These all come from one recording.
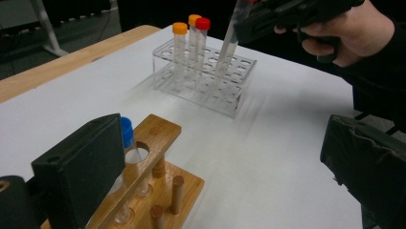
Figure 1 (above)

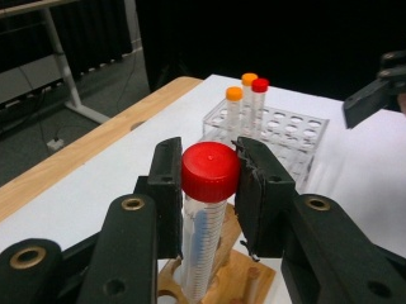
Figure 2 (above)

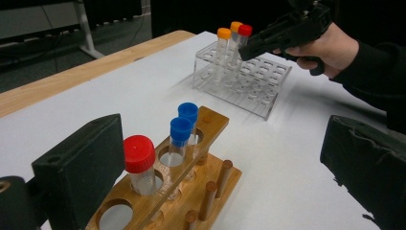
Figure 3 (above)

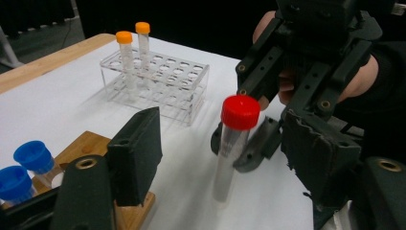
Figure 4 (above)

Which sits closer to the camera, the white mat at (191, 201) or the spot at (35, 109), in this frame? The white mat at (191, 201)
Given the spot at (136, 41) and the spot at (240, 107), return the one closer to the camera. The spot at (240, 107)
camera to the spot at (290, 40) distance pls Around 6.2 inches
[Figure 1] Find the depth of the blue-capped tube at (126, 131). Around 5.5 inches
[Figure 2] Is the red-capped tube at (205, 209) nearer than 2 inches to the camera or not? No
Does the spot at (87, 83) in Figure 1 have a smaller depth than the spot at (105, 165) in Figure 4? No
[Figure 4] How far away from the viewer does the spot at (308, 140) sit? Around 3.1 inches
